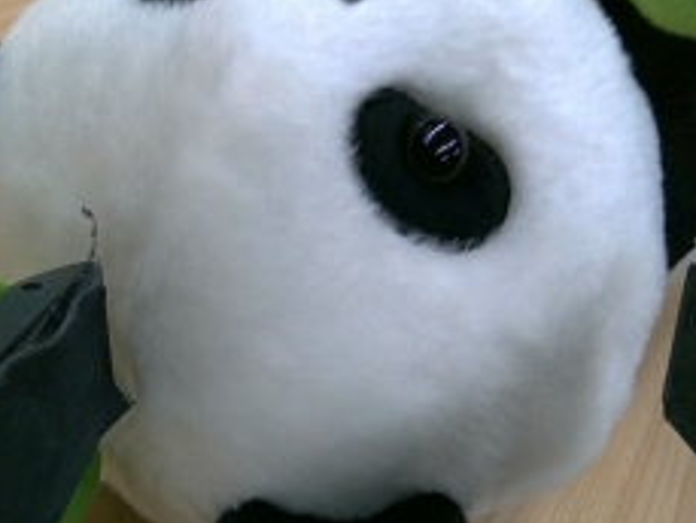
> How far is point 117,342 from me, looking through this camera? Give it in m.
About 0.094 m.
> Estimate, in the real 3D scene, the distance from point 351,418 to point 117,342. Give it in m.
About 0.036 m.
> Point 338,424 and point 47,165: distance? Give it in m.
About 0.060 m.
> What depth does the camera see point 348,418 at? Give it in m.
About 0.094 m.
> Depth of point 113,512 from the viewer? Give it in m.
About 0.137 m.
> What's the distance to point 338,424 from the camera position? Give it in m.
About 0.094 m.
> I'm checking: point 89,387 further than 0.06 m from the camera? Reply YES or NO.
YES.
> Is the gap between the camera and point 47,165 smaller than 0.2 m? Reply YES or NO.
YES.
